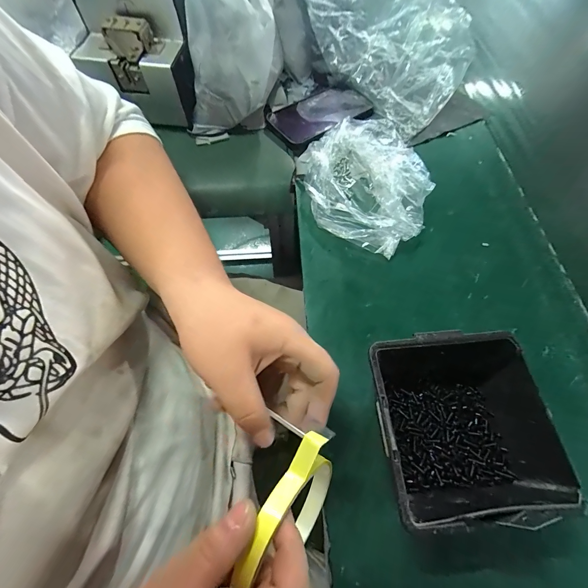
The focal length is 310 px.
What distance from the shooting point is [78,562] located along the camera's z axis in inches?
7.60

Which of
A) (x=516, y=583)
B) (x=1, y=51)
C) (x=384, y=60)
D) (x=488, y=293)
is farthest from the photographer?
(x=384, y=60)

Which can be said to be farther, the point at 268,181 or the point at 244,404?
the point at 268,181

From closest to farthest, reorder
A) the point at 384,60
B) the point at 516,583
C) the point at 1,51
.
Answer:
the point at 1,51 < the point at 516,583 < the point at 384,60

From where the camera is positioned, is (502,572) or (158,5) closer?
(502,572)

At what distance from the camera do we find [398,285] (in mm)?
323

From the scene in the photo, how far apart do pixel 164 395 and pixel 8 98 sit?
0.238 m

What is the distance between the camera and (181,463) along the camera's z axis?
264 millimetres

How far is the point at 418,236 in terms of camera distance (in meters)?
0.343

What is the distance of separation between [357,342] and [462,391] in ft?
0.321

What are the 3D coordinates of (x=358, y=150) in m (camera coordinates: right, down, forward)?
(0.081, -0.180, 0.383)

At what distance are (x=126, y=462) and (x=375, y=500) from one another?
0.634 ft

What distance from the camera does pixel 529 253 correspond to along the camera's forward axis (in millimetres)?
348

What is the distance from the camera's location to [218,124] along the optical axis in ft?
1.349

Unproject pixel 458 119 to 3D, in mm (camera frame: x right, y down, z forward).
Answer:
(232, -247, 433)

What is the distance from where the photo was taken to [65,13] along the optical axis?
40.8cm

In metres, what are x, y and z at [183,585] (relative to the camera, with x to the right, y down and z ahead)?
(-0.052, 0.137, 0.144)

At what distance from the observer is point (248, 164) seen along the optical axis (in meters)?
0.412

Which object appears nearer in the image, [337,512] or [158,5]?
[337,512]

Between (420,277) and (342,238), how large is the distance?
9.4cm

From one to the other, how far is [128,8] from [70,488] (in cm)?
48.8

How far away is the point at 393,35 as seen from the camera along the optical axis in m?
0.481

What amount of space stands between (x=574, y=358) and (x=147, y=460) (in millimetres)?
391
